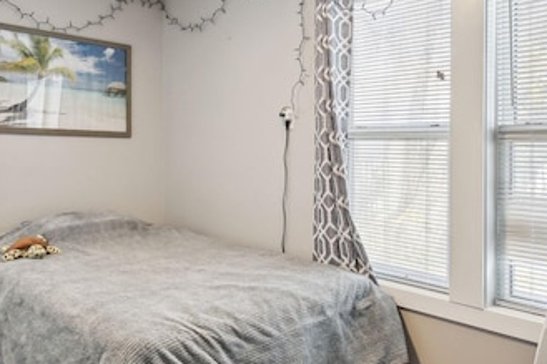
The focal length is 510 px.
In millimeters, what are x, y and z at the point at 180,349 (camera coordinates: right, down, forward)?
(-310, 542, 1672)

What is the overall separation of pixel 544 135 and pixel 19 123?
9.64 feet

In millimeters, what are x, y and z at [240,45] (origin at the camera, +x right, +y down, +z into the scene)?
(-235, -925, 3384)

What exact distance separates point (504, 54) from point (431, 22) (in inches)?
15.1

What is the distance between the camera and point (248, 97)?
336 centimetres

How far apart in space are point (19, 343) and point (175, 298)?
0.67m

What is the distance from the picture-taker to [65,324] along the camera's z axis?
6.03ft

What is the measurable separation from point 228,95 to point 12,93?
4.67 feet

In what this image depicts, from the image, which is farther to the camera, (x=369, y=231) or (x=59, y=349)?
(x=369, y=231)

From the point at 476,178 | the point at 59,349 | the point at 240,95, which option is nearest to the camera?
the point at 59,349

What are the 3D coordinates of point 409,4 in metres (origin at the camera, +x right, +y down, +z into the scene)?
(0.69, -0.92, 2.66)

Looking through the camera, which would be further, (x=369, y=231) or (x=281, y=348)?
(x=369, y=231)

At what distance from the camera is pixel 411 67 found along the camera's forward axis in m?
2.67

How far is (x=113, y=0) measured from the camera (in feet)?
11.8

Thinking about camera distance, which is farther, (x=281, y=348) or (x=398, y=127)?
(x=398, y=127)

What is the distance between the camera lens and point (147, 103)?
3880mm

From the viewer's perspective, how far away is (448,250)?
2552 mm

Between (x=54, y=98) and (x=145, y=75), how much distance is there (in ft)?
2.54

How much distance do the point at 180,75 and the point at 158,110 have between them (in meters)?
0.35

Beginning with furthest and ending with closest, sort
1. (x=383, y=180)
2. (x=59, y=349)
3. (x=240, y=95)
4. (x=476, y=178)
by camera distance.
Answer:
(x=240, y=95)
(x=383, y=180)
(x=476, y=178)
(x=59, y=349)

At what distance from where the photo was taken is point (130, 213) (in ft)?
12.5

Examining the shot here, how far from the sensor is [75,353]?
1738 mm

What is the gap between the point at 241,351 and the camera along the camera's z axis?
6.13 ft
